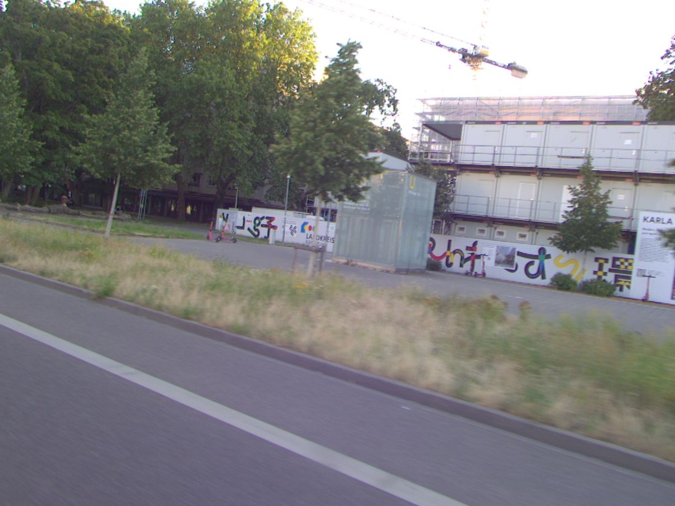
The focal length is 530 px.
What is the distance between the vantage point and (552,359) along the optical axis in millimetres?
6179

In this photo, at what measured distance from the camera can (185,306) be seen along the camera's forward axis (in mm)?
8238

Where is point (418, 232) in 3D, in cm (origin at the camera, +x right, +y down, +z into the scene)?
(363, -87, 2324)

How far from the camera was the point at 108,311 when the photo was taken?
27.8ft

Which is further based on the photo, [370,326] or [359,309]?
[359,309]

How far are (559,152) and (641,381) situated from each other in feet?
82.2

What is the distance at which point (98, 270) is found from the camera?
10.9 metres

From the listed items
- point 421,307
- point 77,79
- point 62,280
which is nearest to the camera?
point 421,307

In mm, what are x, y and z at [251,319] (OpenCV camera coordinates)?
(-1249, 936, 7818)

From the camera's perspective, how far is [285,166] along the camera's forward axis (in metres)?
12.8

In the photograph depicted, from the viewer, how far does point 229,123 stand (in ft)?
163

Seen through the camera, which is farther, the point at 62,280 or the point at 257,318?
the point at 62,280

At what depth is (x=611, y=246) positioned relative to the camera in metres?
23.7

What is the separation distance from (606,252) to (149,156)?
22315 mm

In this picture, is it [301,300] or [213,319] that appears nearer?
[213,319]

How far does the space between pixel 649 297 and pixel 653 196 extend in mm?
5119

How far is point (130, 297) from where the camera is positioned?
28.7 ft

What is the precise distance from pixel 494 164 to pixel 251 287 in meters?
24.4

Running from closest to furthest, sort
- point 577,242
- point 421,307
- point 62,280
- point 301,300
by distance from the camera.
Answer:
point 301,300, point 421,307, point 62,280, point 577,242

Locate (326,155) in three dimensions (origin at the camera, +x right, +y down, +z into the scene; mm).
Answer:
(-238, -2070, 11684)

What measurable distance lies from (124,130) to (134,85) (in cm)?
185

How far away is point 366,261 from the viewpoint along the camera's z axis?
22899 millimetres

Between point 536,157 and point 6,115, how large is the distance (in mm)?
25621
